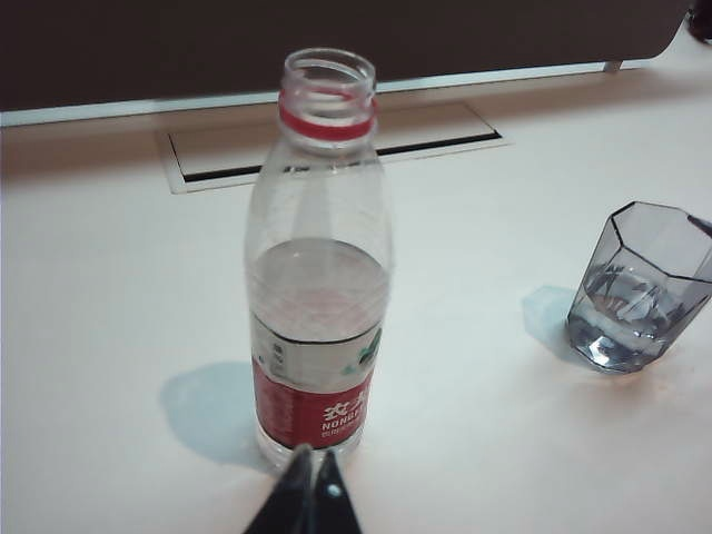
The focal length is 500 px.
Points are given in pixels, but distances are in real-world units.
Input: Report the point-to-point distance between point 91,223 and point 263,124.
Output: about 9.0 inches
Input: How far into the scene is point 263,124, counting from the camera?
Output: about 22.8 inches
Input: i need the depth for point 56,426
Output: about 11.7 inches
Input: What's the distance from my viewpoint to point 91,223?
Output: about 16.9 inches
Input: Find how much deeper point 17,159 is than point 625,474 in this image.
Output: about 6.5 inches
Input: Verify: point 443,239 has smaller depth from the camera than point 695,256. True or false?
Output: false
